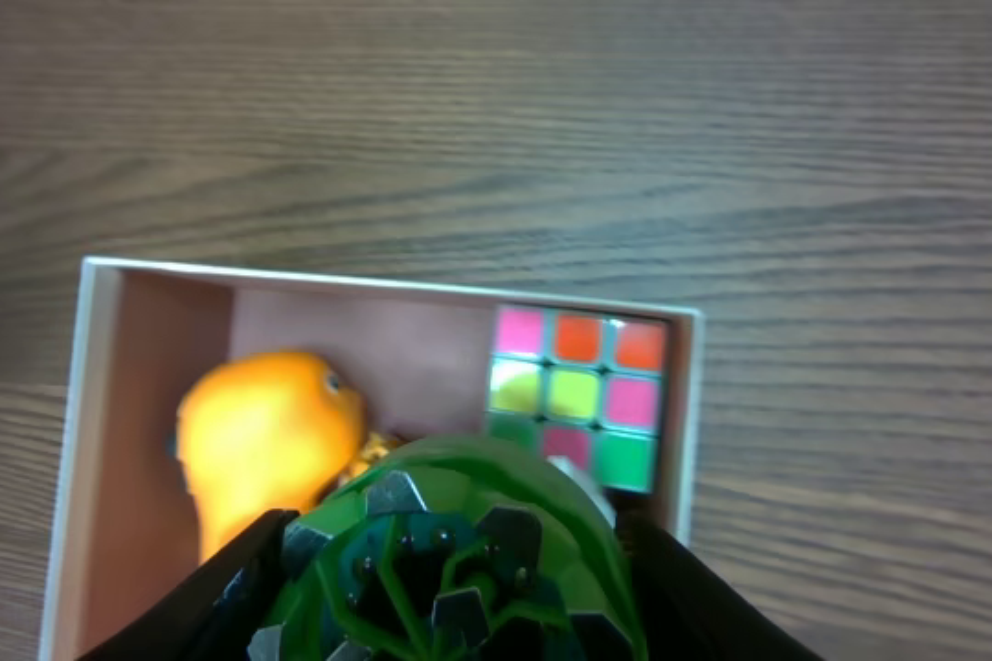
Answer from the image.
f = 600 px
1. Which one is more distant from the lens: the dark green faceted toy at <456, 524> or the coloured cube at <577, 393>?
the coloured cube
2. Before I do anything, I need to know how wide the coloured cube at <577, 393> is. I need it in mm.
16 millimeters
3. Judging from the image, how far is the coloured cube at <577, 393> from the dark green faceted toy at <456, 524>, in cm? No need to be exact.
12 centimeters
